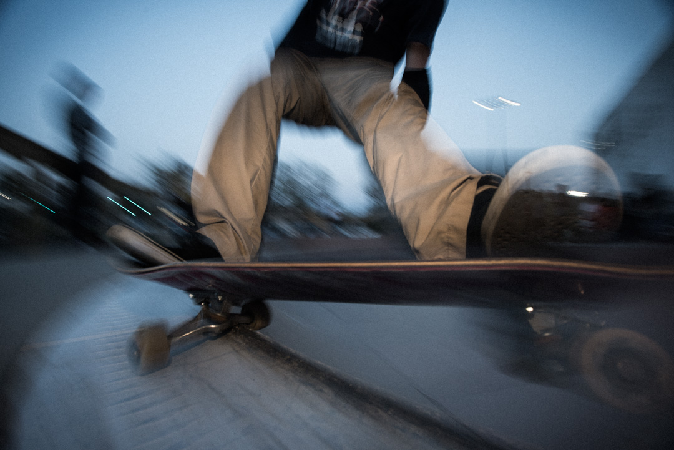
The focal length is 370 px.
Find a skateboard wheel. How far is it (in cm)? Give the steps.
Location: (150, 348)
Edges: (142, 374), (158, 324)
Span in the image = √((158 − 142)² + (374 − 324)²) = 52 px
Real span ≈ 5.5 cm
Distance = focal length × real span ÷ span in the image = 370 × 5.5 ÷ 52 = 39.1 cm
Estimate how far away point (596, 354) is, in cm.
26.1
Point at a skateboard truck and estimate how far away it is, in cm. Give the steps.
Location: (195, 329)
Edges: (130, 354), (262, 302)
Span in the image = √((262 − 130)² + (354 − 302)²) = 142 px
Real span ≈ 17.9 cm
Distance = focal length × real span ÷ span in the image = 370 × 17.9 ÷ 142 = 46.6 cm
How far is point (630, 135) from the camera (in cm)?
26.9
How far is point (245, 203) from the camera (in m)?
0.461
